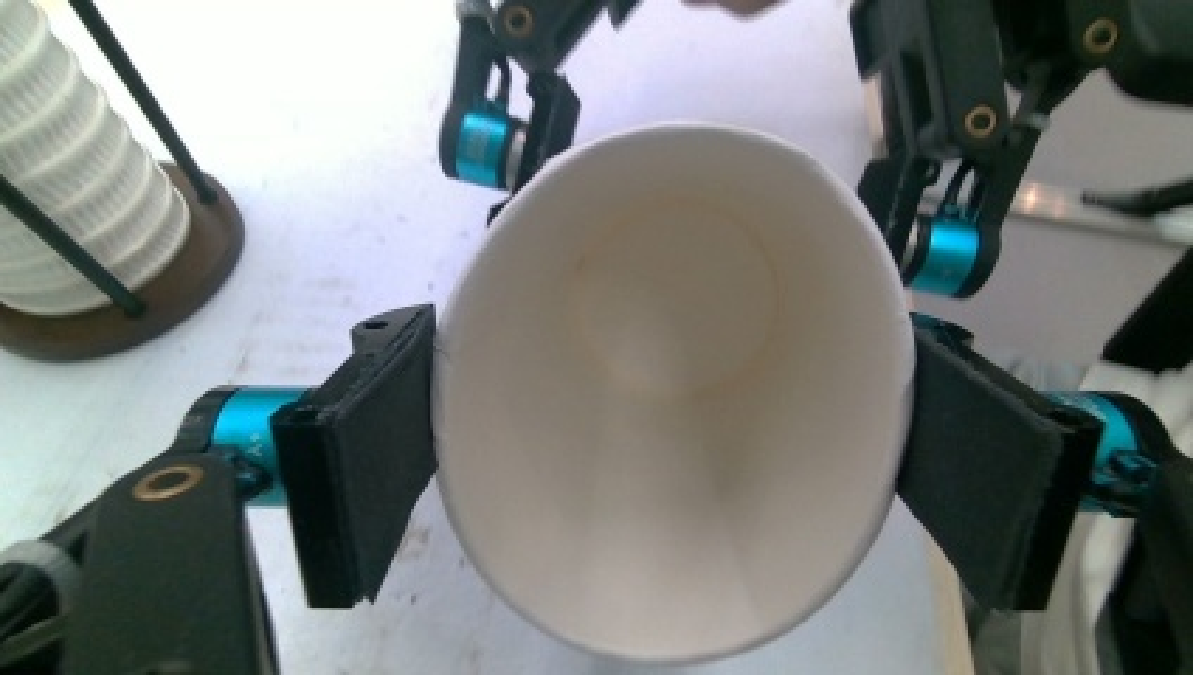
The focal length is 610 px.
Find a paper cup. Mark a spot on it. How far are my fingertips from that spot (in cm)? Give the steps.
Where the fingertips would meet: at (648, 377), depth ~ 11.4 cm
Paper cup: at (676, 358), depth ~ 14.4 cm
Ahead = object depth - fingertip depth = 14.4 - 11.4 = 3.0 cm
Right of the fingertips ~ 0.9 cm
Down from the fingertips ~ -0.2 cm
Straight-line distance = sqrt(ahead**2 + right**2 + down**2) = sqrt(3.0**2 + 0.9**2 + (-0.2)**2) = 3.1 cm
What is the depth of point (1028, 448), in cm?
7.1
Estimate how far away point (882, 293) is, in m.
0.09
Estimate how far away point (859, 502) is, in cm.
9.5
